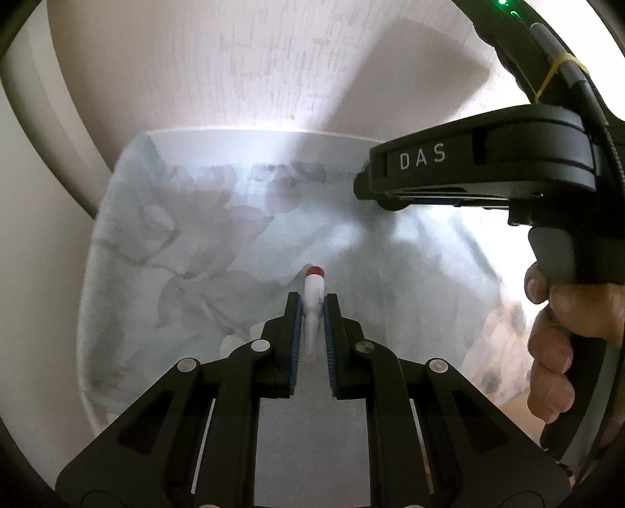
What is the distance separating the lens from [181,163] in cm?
18.6

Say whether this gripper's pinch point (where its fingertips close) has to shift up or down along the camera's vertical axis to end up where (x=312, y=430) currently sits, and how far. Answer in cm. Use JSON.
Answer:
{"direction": "down", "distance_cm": 7.8}

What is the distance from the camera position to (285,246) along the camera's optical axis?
17.4cm

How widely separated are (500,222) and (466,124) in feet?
0.811

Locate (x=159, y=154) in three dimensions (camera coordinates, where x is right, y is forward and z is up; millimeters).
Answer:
(-143, 181, 95)

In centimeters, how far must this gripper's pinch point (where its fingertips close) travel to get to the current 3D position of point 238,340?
5.1

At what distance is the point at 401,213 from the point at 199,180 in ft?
0.597

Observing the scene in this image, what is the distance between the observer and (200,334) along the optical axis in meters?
0.138

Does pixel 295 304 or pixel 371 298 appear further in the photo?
pixel 371 298

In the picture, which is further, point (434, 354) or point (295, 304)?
point (434, 354)

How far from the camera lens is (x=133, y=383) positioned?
0.112 meters

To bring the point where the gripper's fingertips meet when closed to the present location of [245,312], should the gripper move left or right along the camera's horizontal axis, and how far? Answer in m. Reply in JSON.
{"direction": "left", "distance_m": 0.042}

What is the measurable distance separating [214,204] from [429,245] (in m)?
0.189

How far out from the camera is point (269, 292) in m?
0.158

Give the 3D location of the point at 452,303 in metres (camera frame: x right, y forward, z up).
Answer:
(0.123, 0.179, -0.042)

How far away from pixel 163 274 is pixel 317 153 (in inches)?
6.52

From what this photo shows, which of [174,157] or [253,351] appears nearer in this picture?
[253,351]

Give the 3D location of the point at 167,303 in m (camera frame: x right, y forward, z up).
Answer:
(-0.098, 0.142, -0.033)

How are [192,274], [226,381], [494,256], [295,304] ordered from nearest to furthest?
1. [226,381]
2. [295,304]
3. [192,274]
4. [494,256]

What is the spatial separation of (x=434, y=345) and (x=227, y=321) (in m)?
0.154

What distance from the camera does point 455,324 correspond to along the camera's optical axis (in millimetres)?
170

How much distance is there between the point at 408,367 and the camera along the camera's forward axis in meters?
0.073

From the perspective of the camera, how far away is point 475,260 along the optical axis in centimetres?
20.3

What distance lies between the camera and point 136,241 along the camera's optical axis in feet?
0.507

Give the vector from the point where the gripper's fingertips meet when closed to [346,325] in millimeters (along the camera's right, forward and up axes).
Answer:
(15, -34, 5)

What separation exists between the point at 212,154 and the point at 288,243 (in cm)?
11.0

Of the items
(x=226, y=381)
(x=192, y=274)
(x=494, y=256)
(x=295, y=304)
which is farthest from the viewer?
(x=494, y=256)
